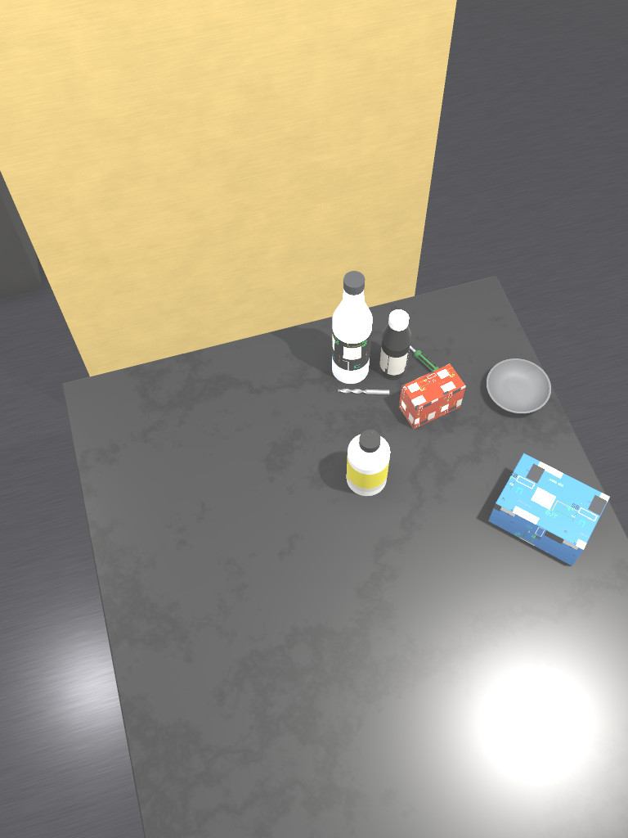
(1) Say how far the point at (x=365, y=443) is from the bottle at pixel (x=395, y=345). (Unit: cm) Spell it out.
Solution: nineteen centimetres
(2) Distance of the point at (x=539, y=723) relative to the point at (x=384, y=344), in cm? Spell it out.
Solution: fifty-eight centimetres
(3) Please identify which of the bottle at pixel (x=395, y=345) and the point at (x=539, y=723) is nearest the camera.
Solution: the point at (x=539, y=723)
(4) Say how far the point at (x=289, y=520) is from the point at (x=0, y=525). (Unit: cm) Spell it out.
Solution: one hundred eight centimetres
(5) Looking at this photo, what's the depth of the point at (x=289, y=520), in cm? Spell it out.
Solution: one hundred thirty-one centimetres
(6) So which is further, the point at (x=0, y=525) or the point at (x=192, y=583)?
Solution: the point at (x=0, y=525)
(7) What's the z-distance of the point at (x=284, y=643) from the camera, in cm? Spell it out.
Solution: one hundred twenty-two centimetres
